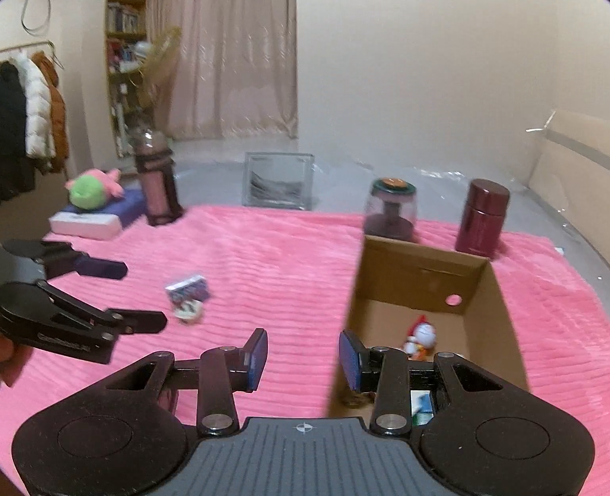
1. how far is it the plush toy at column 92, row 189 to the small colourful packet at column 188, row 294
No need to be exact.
roughly 24 inches
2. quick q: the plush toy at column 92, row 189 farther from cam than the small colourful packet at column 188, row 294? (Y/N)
Y
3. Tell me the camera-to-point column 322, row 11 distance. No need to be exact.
roughly 40 inches
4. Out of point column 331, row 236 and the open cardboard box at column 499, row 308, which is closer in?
the open cardboard box at column 499, row 308
